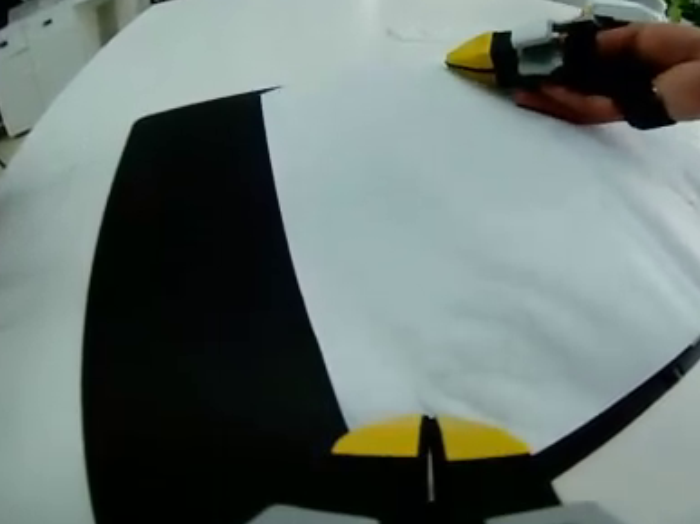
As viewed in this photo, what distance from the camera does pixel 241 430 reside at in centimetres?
12.2

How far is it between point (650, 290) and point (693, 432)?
0.254 ft

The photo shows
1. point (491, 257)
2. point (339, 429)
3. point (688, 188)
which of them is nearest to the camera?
point (339, 429)

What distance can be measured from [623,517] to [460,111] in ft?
0.884

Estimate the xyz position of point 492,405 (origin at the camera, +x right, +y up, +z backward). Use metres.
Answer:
(0.049, -0.052, -0.123)

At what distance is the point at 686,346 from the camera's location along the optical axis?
0.124 metres

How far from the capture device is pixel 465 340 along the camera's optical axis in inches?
5.54

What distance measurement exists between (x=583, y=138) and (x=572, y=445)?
0.227 metres

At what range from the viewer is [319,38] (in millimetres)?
393

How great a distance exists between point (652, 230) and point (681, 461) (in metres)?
0.137

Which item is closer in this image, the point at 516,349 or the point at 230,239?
the point at 516,349

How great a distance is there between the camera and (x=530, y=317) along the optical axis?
5.70 inches

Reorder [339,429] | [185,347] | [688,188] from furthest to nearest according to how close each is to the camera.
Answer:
[688,188]
[185,347]
[339,429]

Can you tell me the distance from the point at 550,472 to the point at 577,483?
12 mm

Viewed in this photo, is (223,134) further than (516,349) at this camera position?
Yes

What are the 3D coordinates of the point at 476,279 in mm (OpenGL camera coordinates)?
(55, -8, -159)

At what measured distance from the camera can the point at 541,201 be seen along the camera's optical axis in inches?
7.51

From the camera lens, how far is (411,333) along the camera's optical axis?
145mm

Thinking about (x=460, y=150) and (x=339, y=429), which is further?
(x=460, y=150)

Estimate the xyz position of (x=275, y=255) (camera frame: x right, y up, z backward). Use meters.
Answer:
(-0.034, 0.003, -0.174)

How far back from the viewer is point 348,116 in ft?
0.838

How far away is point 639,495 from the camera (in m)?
0.092
